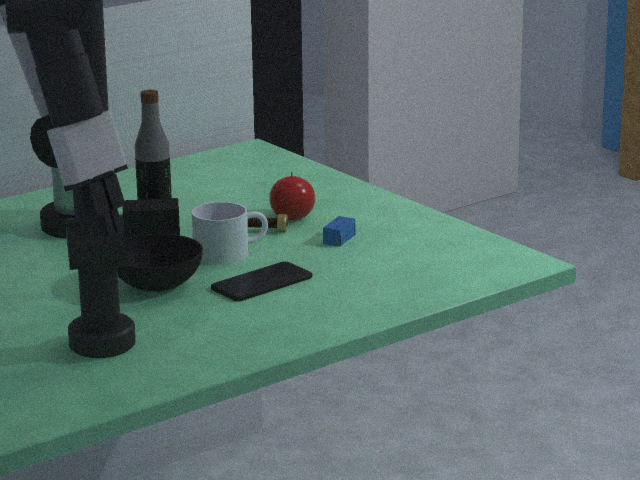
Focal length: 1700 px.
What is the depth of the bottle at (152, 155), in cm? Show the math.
Physical span ≈ 18.9 cm
Edges: (149, 90), (154, 198)
Span in pixels = √((154 − 149)² + (198 − 90)²) = 108 px
Depth = focal length × physical span / span in pixels = 1700 × 18.9 / 108 = 297.5 cm
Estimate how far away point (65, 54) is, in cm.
187.0
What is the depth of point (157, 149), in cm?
291.0
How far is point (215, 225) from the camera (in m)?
2.753
